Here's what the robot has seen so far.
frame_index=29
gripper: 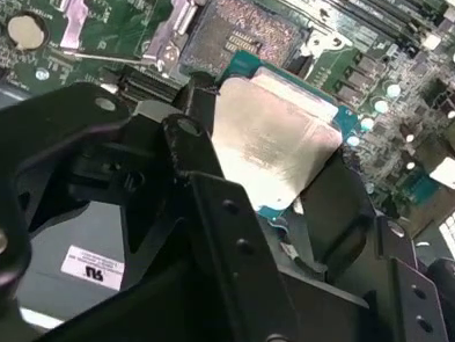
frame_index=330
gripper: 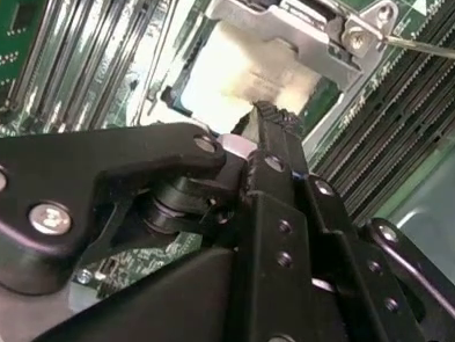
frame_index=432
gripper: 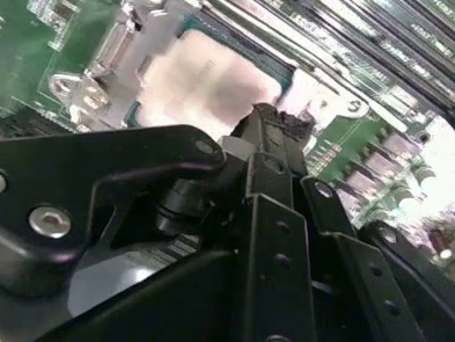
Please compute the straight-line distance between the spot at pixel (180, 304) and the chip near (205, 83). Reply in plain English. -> About 4.0 inches apart.
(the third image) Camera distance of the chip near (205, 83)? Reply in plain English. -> Close to 6.3 inches.
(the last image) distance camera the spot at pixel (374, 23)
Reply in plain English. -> It's roughly 6.0 inches from the lens.
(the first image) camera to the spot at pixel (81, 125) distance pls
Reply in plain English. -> 3.6 inches or so.
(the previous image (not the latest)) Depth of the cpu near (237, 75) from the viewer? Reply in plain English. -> It's roughly 6.6 inches from the lens.
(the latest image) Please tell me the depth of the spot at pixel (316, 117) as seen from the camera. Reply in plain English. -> The camera is 6.7 inches from the spot at pixel (316, 117).
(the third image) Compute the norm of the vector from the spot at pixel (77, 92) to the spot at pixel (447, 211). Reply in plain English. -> It comes to 6.3 inches.
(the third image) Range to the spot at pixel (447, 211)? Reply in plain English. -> Depth: 7.7 inches.
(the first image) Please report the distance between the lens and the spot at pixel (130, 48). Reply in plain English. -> It's roughly 10.6 inches from the lens.
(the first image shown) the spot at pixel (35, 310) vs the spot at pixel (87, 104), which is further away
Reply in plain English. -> It's the spot at pixel (35, 310).
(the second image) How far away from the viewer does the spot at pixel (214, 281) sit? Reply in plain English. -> Approximately 3.1 inches.
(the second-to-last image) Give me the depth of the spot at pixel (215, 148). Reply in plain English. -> Close to 4.6 inches.
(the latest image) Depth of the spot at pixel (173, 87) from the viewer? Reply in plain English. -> The camera is 6.4 inches from the spot at pixel (173, 87).
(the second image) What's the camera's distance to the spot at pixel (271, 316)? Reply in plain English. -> It's about 2.7 inches away.
